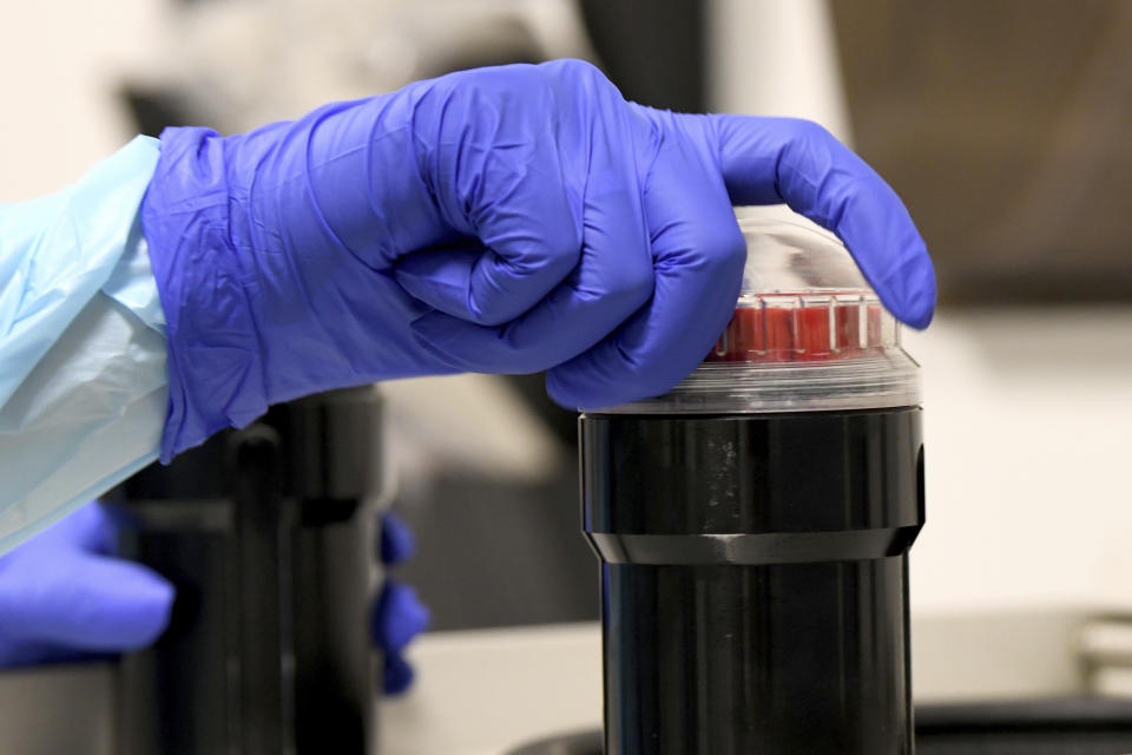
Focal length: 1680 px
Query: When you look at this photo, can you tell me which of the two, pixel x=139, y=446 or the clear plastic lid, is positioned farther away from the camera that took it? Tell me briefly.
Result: Pixel x=139, y=446.
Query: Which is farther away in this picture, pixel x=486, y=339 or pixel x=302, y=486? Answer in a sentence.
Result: I'd go with pixel x=302, y=486.
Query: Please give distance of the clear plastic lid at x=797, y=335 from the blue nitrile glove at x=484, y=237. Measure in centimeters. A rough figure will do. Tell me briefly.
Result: Roughly 9 cm.
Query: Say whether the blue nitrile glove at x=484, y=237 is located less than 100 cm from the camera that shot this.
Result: Yes
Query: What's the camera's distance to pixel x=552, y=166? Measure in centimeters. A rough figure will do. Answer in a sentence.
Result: Pixel x=552, y=166 sits about 46 cm away.
